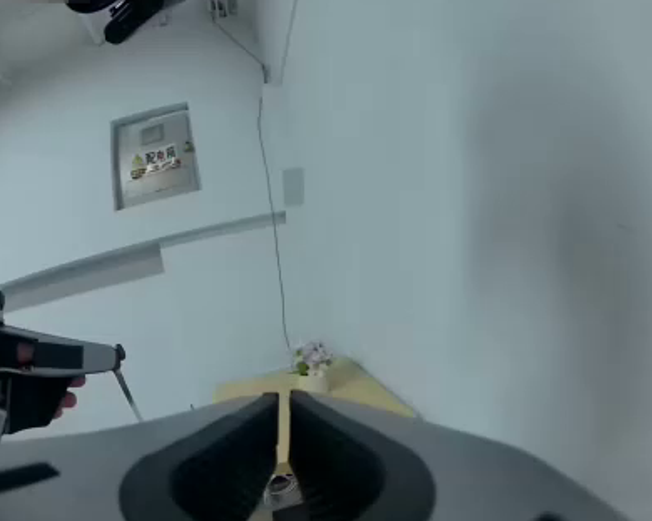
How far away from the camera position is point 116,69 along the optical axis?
104.3cm

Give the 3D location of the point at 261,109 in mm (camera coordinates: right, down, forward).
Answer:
(-312, -799, 1189)

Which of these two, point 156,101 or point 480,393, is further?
point 156,101

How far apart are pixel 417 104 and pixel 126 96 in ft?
5.28

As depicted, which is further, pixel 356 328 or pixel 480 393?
pixel 356 328

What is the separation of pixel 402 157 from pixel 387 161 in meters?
0.05

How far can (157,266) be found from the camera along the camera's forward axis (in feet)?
3.59

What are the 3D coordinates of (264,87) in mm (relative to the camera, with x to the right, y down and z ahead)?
(-280, -885, 1124)

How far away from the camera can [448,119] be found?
1.226 ft

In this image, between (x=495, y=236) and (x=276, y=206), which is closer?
(x=495, y=236)

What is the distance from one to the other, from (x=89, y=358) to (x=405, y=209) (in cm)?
57.2

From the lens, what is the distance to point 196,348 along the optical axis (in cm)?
106.5

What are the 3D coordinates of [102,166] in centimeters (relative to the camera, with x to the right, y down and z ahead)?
(-115.9, -52.8, 98.7)

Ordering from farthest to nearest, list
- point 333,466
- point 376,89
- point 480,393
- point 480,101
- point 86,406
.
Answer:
point 86,406 → point 376,89 → point 480,393 → point 480,101 → point 333,466

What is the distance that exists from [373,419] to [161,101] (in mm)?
1681

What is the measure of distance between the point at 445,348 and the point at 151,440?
0.55 metres

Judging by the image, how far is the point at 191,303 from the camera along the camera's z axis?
107.6 centimetres

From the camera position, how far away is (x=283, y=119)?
3.670 ft

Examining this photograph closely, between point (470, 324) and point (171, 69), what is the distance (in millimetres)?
1849

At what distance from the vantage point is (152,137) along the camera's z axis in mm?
1109

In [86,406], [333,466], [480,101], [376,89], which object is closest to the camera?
[333,466]

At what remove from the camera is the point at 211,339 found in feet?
3.57

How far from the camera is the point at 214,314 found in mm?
1102
